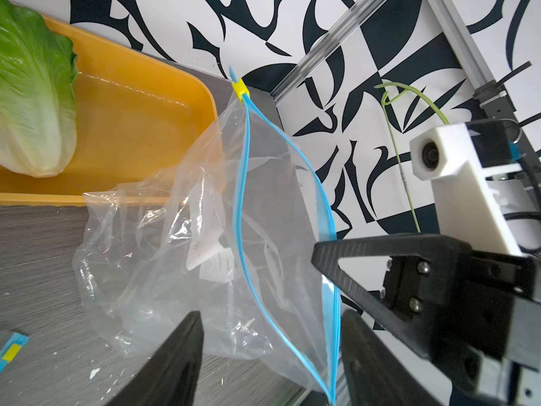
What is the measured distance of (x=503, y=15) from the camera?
0.390 m

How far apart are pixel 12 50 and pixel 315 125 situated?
618 mm

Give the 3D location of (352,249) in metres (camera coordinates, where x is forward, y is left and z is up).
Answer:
(0.142, -0.051, -0.027)

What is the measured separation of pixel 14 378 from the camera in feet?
0.805

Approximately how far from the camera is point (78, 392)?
0.273 metres

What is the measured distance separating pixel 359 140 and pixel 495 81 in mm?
263

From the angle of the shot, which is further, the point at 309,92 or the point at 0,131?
the point at 309,92

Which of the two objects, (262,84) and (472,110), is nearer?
(472,110)

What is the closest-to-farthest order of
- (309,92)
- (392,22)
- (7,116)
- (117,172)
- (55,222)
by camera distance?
(7,116) < (55,222) < (117,172) < (392,22) < (309,92)

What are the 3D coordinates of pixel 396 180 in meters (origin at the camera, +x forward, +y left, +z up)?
(0.547, -0.303, 0.053)

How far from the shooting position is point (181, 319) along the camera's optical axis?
0.254 m

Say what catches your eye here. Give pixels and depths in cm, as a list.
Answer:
- chinese cabbages [11, 95]: 23.2 cm

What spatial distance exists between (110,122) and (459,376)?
1.600 feet

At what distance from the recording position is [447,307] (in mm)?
128

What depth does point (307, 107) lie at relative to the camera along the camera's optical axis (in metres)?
0.701

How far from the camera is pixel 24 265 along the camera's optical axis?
0.272m

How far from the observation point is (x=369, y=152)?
58.4 cm

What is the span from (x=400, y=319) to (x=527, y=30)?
1.791 feet
